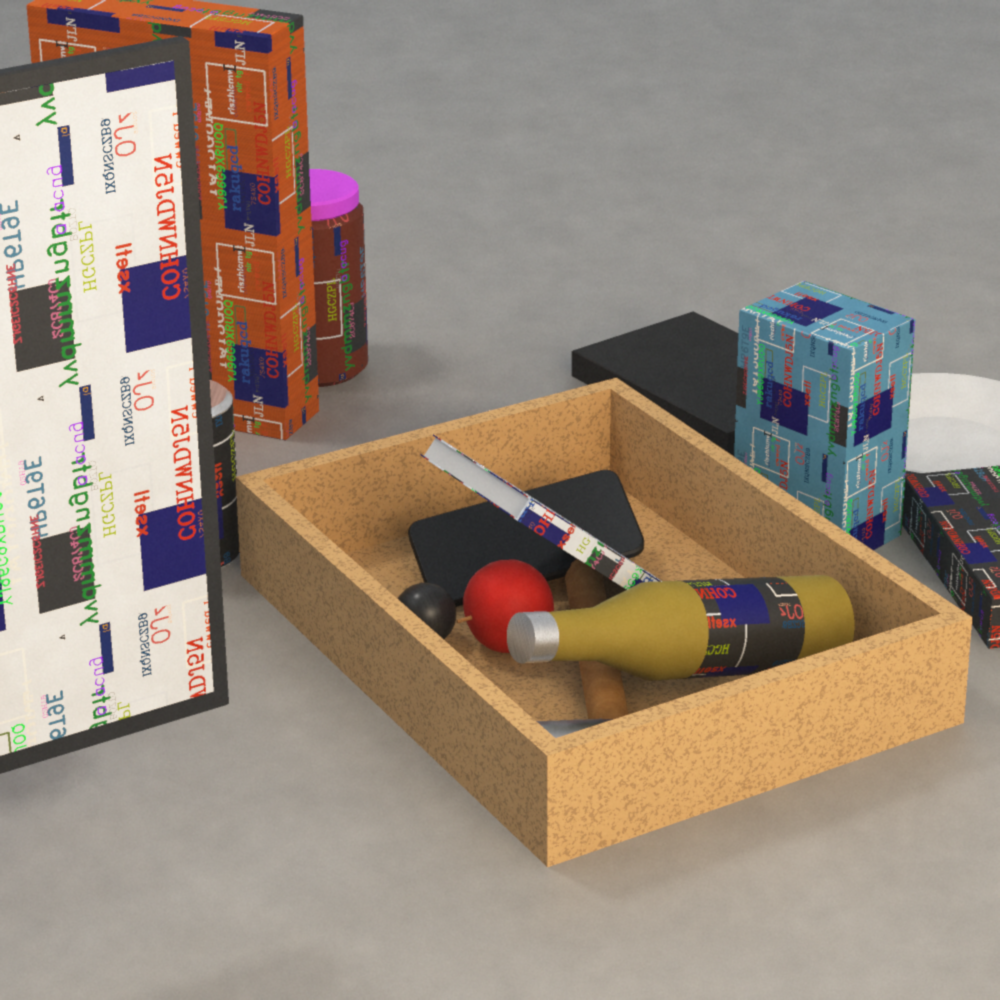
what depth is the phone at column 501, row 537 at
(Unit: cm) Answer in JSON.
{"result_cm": 189}
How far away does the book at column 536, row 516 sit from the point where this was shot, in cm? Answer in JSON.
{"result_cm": 171}
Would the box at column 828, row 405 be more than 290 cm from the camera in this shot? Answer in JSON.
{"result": false}
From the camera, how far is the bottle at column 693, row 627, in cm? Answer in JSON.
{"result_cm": 170}
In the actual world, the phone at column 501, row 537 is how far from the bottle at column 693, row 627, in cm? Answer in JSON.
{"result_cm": 23}
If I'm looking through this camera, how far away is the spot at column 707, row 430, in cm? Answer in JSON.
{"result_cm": 208}
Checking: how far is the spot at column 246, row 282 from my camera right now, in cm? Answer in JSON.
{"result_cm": 206}
